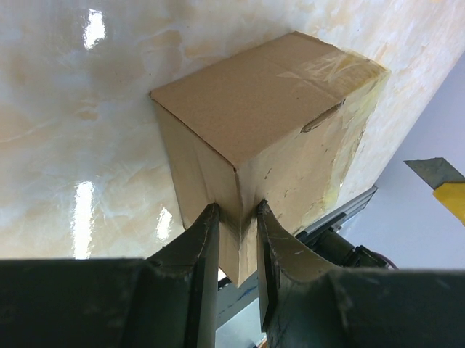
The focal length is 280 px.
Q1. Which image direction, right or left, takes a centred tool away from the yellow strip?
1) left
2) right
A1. 1) left

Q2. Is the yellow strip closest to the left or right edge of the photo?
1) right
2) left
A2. 1) right

